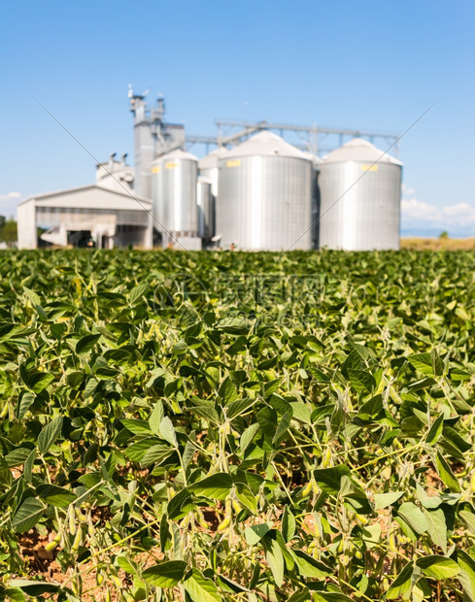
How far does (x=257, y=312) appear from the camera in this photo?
2.95 metres

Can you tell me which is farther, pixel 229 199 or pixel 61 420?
pixel 229 199

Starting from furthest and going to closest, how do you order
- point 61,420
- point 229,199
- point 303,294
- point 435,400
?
point 229,199 → point 303,294 → point 435,400 → point 61,420

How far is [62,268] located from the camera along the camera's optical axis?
147 inches

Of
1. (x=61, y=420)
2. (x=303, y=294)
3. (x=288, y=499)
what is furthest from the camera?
(x=303, y=294)

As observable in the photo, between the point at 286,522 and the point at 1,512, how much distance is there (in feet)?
2.76

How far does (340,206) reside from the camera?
37.1 m

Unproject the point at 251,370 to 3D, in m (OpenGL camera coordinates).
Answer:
(0.06, -0.28, -2.23)

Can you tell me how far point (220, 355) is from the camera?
99.0 inches

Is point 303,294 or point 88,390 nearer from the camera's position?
point 88,390

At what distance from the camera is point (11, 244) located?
56.2 m

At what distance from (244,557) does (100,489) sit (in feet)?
1.47

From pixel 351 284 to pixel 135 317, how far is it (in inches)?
123

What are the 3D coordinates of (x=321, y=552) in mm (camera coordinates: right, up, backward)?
(232, -699, -1515)

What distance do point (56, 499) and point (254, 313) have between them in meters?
1.81

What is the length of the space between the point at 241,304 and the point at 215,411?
197 centimetres

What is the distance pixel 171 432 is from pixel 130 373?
0.87 m

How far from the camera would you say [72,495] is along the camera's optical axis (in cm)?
140

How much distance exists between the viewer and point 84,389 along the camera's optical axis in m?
2.09

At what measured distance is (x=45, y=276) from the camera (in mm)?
4895

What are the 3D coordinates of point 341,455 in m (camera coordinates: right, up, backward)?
(0.40, -0.59, -2.09)

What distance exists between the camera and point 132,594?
1.56 meters

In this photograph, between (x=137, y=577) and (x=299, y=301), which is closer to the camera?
(x=137, y=577)
